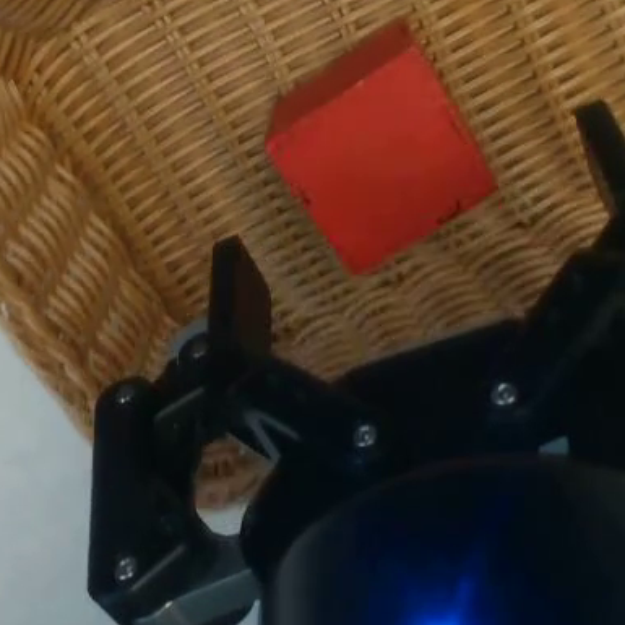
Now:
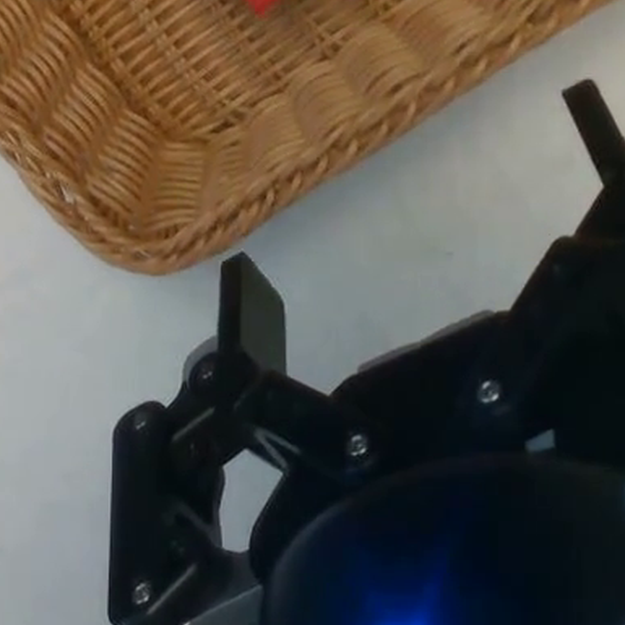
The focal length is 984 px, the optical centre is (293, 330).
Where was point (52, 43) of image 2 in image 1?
[96, 250]
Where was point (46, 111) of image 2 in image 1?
[91, 333]
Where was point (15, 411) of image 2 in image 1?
out of view
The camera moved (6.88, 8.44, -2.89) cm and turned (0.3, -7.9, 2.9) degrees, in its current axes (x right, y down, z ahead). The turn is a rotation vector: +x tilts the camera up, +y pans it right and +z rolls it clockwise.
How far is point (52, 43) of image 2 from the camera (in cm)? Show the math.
In image 1: (96, 250)
Lens distortion: small
Corrected for the turn = (96, 250) rotated by (-0.3, 7.9, -2.9) degrees = (231, 263)
Disparity in y = 263 - 43 = 220 px
Pixels from centre = 263 - 330 = -67 px
Depth = (focal length * move down - pixels from centre * move ahead) / disparity = (984 * 8.44 - (-67) * (-2.89)) / 220 = (8304.96 - 193.63) / 220 = 8111.33 / 220 = 36.9 cm
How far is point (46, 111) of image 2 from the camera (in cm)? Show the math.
In image 1: (91, 333)
Lens distortion: small
Corrected for the turn = (91, 333) rotated by (-0.3, 7.9, -2.9) degrees = (230, 345)
Disparity in y = 345 - 111 = 234 px
Pixels from centre = 345 - 330 = 15 px
Depth = (focal length * move down - pixels from centre * move ahead) / disparity = (984 * 8.44 - 15 * (-2.89)) / 234 = (8304.96 - (-43.35)) / 234 = 8348.31 / 234 = 35.7 cm
